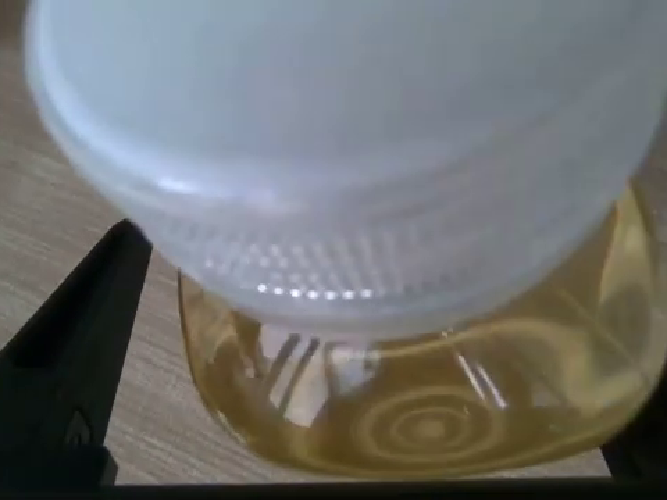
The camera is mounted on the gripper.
Which object lies further away from the lens, the surface at (224, 472) or the surface at (17, 277)?
Answer:
The surface at (17, 277) is further away.
Which object lies further away from the lens, the surface at (50, 260) or the surface at (209, 443)?
Answer:
The surface at (50, 260) is further away.
How far is the surface at (61, 254) from where the picture was taken?
Answer:
Roughly 22.3 cm from the viewpoint.
Estimate how far from the lens the surface at (152, 372) is.
Answer:
The depth is 19.9 cm.
From the viewpoint of this shot, is the surface at (153, 307) under 10 cm away? (Y/N)
Answer:
N
The surface at (153, 307) to the surface at (209, 443), how far?
Answer:
Roughly 6.6 cm in a straight line.
